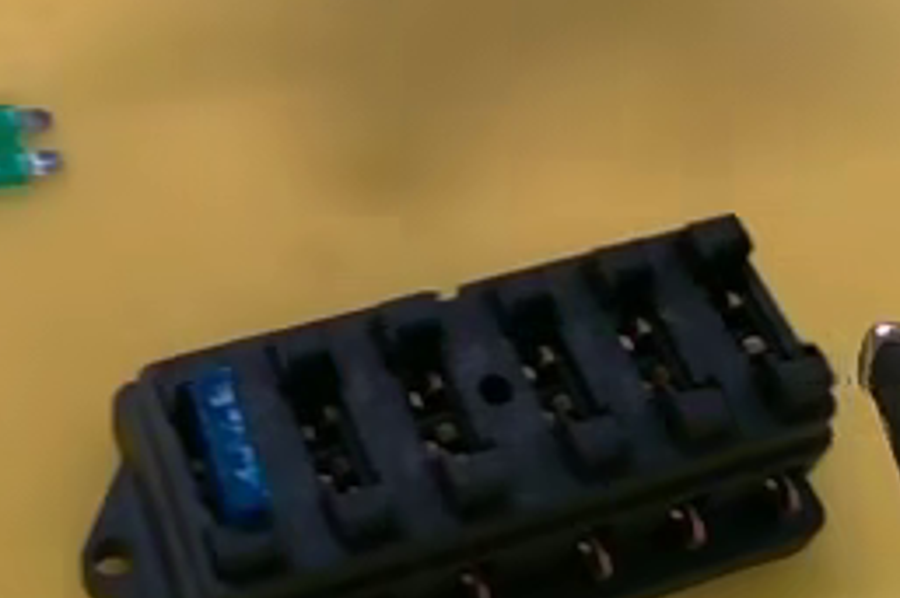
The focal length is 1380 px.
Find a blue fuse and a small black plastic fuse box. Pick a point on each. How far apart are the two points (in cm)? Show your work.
Blue fuse: pixel (236, 473), depth ≈ 17.8 cm
Small black plastic fuse box: pixel (393, 491), depth ≈ 18.1 cm
Offset across the image ≈ 2.1 cm
Depth offset = 18.1 − 17.8 = 0.3 cm
Straight-line distance = √(offset across the image² + depth offset²) = √(2.1² + 0.3²) = 2.1 cm
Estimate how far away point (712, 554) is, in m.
0.194
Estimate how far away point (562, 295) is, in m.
0.199
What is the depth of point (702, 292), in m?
0.201
